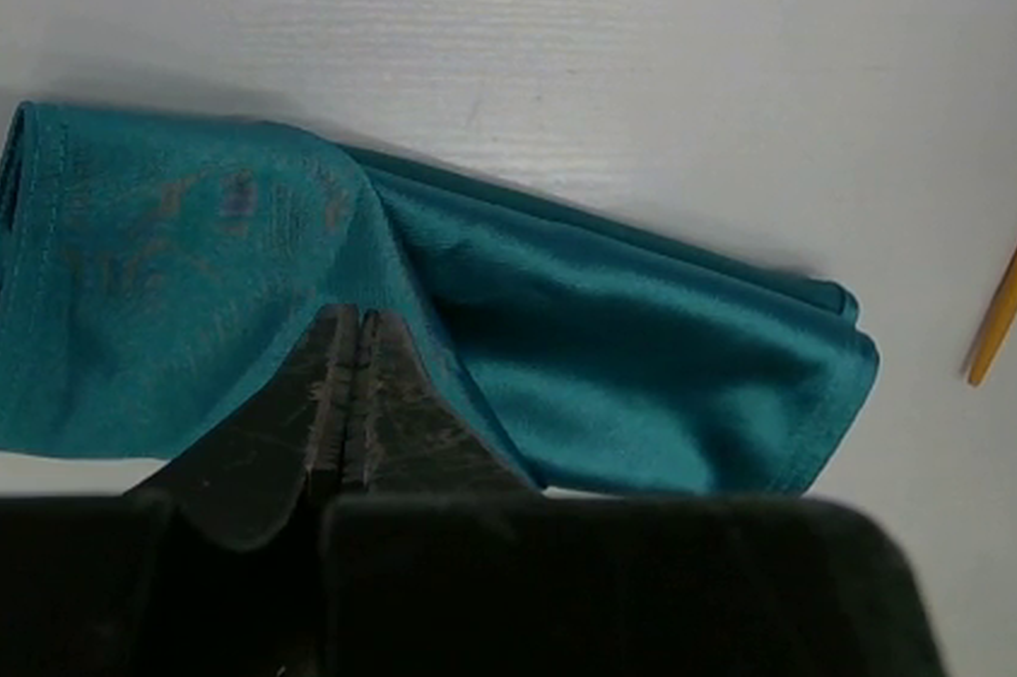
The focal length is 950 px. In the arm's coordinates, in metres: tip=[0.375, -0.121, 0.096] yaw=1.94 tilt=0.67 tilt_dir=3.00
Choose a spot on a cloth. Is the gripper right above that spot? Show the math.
Cloth: pixel (160, 249)
Going straight down, the gripper lands at: (275, 220)
Gap right in the image ≈ -0.025 m
Gap up in the image ≈ -0.003 m
Image right, in the arm's axes = (cos(yaw), sin(yaw)) = (cos(1.94), sin(1.94)) = (-0.361, 0.933)
Image up, in the arm's axes = (-sin(yaw), cos(yaw)) = (-0.933, -0.361)
Move = gap right × image right + gap up × image up = -0.025 × (-0.361, 0.933) + (-0.003) × (-0.933, -0.361) = (0.012, -0.022) m
Goal = tip + move = (0.375, -0.121) + (0.012, -0.022) = (0.387, -0.143) m
Length of the move = √(0.012² + (-0.022)²) = 0.025 m
Lined up (within 0.02 m)? 0.025 ≥ 0.02, so no
